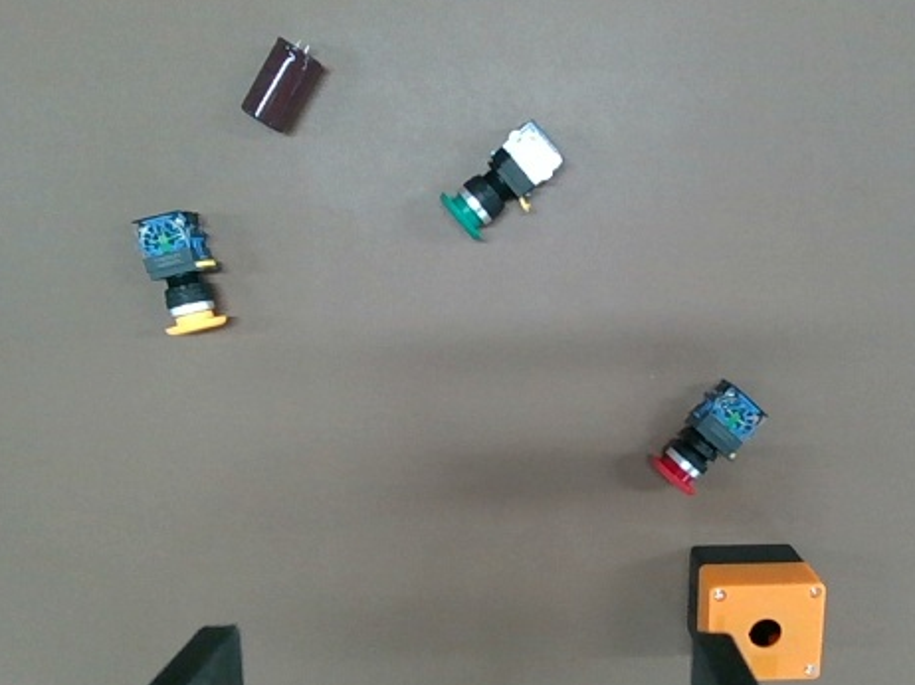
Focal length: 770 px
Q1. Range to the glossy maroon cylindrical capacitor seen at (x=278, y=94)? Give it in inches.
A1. approximately 18.7 inches

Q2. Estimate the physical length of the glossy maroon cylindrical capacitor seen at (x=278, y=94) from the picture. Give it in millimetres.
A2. approximately 51 millimetres

